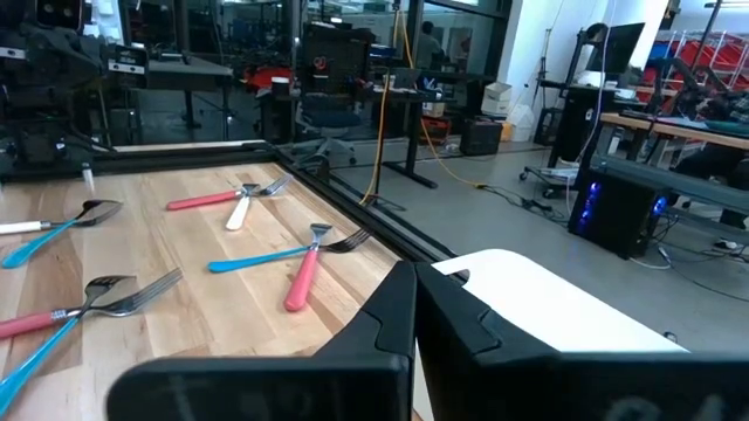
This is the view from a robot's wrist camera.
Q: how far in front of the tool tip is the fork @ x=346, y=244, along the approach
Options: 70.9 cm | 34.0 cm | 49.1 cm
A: 34.0 cm
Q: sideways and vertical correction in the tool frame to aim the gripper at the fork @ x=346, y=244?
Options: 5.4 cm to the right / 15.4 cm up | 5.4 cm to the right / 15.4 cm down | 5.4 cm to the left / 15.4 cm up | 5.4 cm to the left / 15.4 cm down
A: 5.4 cm to the left / 15.4 cm down
